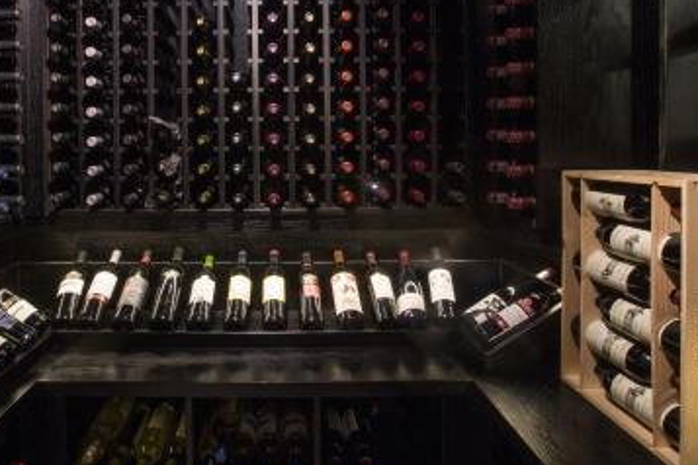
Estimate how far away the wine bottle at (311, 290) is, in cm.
253.6
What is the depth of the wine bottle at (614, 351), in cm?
173.6
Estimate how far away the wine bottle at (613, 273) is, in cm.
173.5
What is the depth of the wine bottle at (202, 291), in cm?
249.6
